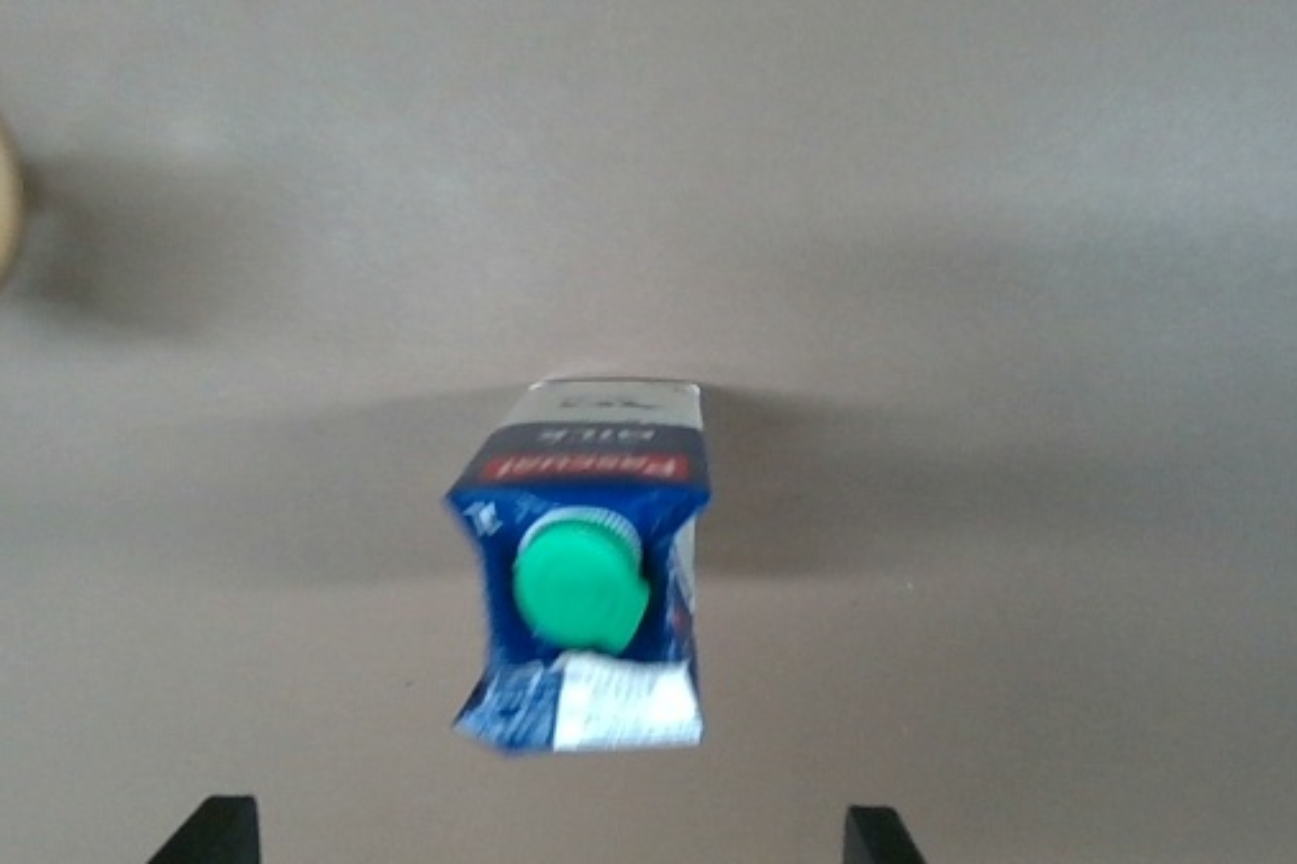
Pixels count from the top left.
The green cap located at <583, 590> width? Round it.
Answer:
That'd be about 3 centimetres.
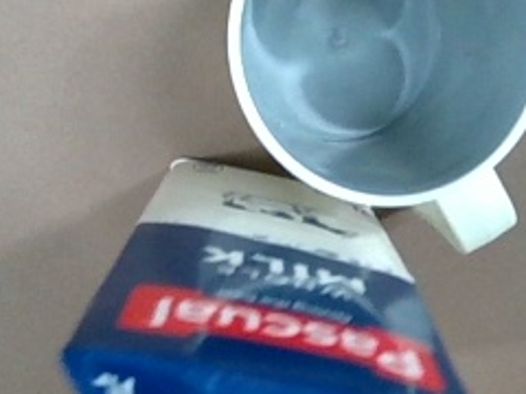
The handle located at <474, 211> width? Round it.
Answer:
That'd be about 2 centimetres.
